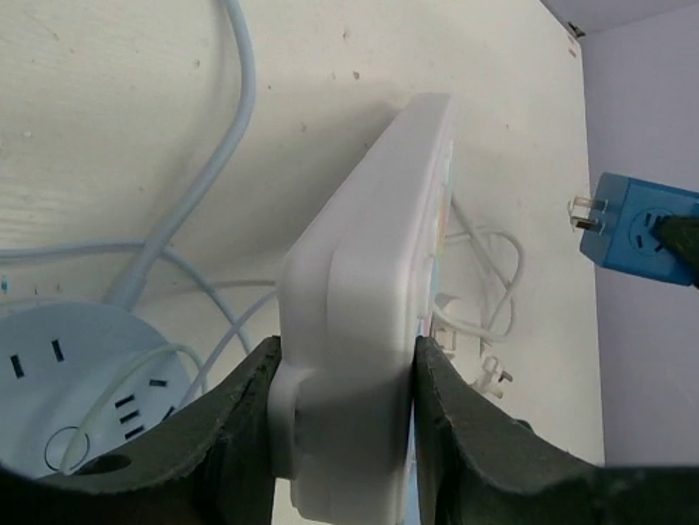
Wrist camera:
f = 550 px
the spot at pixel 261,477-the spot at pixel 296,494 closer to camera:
the spot at pixel 261,477
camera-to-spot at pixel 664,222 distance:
323 millimeters
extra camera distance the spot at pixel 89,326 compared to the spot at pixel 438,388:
93 millimeters
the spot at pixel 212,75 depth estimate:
277 millimeters
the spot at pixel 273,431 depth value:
118 millimeters
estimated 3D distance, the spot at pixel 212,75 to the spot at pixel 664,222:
275 millimeters
